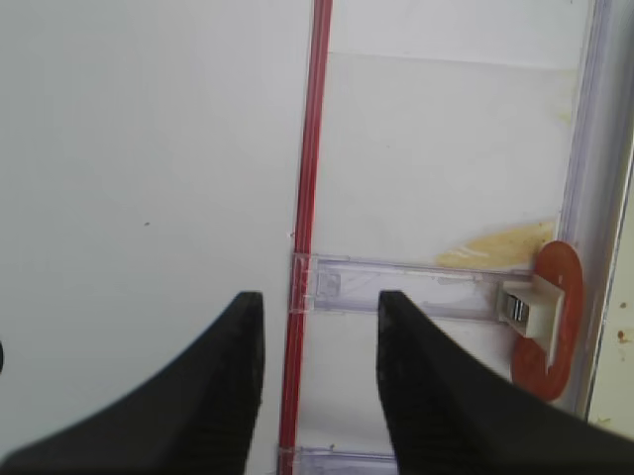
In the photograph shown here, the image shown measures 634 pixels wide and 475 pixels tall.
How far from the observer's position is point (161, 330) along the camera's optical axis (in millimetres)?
320

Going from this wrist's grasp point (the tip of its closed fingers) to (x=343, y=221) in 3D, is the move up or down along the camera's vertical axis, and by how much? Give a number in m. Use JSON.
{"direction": "up", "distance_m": 0.023}

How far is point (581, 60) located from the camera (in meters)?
0.29

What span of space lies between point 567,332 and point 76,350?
302mm

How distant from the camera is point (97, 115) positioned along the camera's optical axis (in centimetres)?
29.9

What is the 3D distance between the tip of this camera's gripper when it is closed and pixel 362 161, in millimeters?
193

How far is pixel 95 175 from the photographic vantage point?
0.30 metres

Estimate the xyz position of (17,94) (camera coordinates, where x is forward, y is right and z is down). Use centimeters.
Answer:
(29.8, -18.3, -7.3)

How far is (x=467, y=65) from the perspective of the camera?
0.961ft

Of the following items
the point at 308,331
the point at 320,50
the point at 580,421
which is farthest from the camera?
the point at 308,331

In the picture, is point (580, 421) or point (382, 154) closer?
point (580, 421)

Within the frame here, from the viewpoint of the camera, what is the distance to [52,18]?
0.954 ft

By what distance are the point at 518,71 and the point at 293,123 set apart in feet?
0.46

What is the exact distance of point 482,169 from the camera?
0.992 ft

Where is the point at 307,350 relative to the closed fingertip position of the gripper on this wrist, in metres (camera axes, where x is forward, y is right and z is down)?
(0.201, -0.008, 0.063)

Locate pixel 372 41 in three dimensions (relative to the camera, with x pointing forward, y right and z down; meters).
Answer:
(0.291, 0.033, -0.104)

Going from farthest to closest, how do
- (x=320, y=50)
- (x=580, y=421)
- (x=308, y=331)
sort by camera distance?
(x=308, y=331) → (x=320, y=50) → (x=580, y=421)

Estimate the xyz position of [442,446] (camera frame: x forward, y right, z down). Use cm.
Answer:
(6.8, 1.7, 3.2)

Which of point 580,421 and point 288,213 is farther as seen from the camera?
point 288,213

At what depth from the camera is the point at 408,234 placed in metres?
0.31

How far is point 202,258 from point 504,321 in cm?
19.6

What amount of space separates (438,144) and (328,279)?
0.360 feet

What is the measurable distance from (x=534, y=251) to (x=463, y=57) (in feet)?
0.42

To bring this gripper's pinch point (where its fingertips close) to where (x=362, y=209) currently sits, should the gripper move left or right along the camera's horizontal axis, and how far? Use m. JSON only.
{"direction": "right", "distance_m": 0.027}

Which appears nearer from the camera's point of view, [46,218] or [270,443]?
[46,218]

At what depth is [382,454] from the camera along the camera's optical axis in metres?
0.33

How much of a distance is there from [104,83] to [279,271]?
0.517ft
